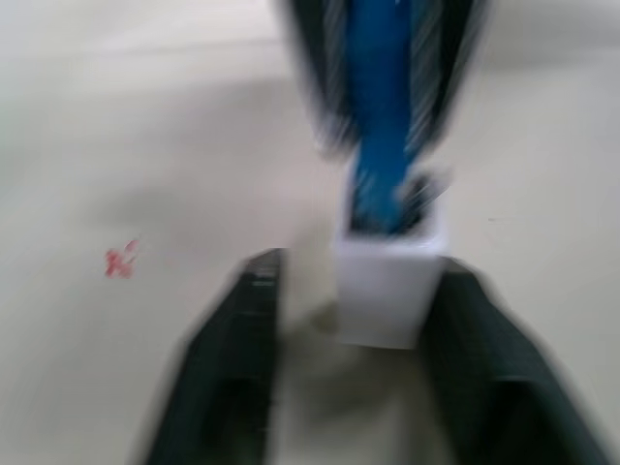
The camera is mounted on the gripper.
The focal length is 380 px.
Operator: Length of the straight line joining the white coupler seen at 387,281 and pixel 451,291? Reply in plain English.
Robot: They're about 1.3 cm apart.
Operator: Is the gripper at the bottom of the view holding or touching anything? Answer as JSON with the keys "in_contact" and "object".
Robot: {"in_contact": "appears so, though blur makes it hard to confirm", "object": "small white block-like piece with an open top"}
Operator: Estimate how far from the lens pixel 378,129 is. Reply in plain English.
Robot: 6.6 cm.
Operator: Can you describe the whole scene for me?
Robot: A blurry close-up shows a pale, flat surface with a small red mark on the left. Dark gripper fingers reach in from the bottom toward a small white block-like piece, while a bright blue part flanked by dark pieces comes down from the top and meets it.
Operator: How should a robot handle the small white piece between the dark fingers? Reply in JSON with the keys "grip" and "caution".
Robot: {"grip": "pinch it gently by its two opposite sides", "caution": "keep it steady and avoid squeezing hard or knocking whatever is in its open top"}
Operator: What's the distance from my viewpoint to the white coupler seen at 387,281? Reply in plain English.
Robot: I'd estimate 7.7 cm.
